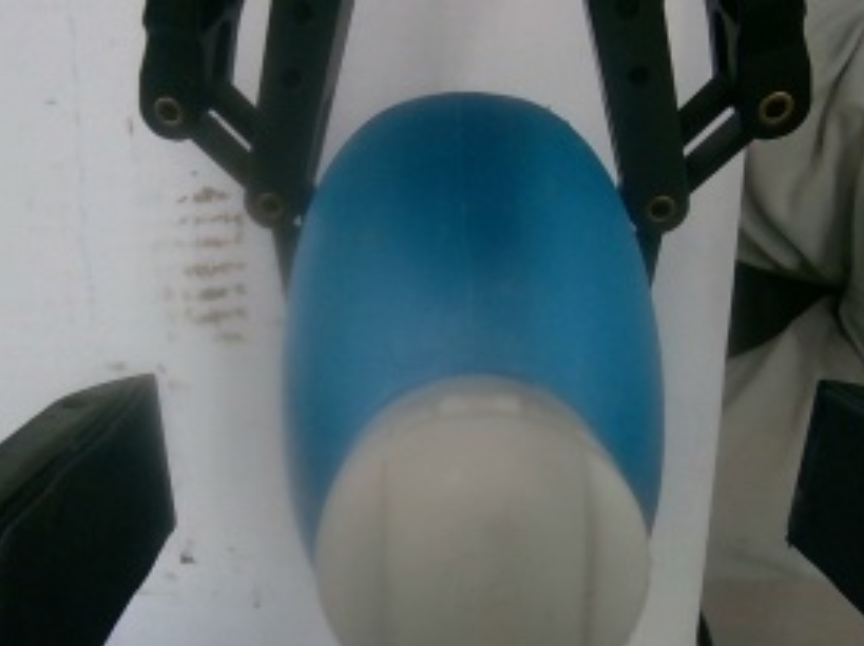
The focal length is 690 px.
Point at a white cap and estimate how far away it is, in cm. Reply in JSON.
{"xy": [482, 546], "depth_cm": 6.0}
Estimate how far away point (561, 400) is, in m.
0.071
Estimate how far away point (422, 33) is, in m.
0.296
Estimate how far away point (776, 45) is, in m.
0.100
